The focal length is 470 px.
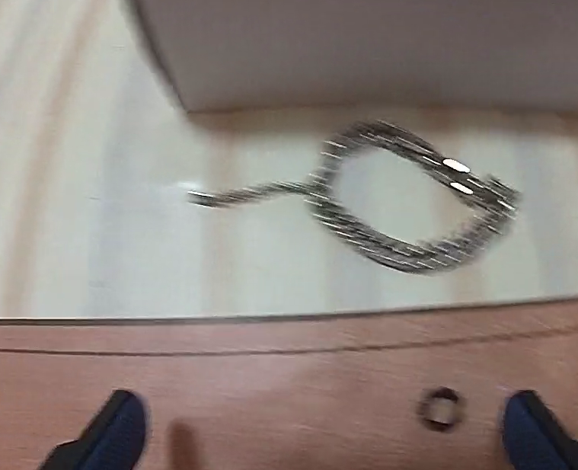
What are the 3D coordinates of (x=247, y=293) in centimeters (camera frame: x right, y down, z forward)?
(-1.4, 1.9, 15.0)

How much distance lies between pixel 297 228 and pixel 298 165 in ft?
0.080

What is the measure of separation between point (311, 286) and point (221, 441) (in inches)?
2.24

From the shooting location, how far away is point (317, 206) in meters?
0.160

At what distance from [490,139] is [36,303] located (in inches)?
7.19

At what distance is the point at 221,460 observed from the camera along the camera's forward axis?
12.9 centimetres

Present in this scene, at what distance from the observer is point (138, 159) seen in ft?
0.570

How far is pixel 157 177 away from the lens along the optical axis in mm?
170

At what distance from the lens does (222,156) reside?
0.171 metres

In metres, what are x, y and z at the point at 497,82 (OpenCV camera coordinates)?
(0.077, -0.058, 0.157)

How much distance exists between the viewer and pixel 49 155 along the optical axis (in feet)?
0.589

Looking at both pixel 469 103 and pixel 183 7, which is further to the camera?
pixel 469 103

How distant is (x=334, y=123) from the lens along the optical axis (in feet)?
0.567

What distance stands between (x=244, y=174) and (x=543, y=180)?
113 millimetres

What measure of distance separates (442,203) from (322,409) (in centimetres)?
8.1

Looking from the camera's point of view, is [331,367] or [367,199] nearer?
[331,367]

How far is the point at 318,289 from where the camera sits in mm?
148

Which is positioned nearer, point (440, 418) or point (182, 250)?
point (440, 418)

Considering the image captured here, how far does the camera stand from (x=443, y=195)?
158mm

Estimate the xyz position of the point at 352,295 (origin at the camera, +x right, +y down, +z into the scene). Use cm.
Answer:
(2.0, 1.9, 14.7)

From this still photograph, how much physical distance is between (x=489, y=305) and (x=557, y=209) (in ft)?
0.160
